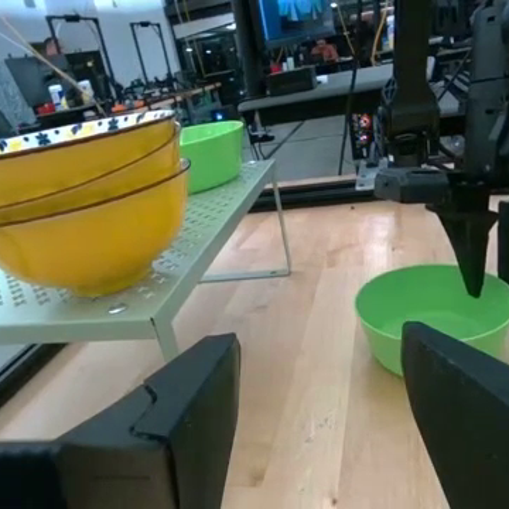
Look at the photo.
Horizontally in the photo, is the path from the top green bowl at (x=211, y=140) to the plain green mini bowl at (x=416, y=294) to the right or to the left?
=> right
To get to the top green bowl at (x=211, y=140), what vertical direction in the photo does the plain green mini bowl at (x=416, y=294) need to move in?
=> up
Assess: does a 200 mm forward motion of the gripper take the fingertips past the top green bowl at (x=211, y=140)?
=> no
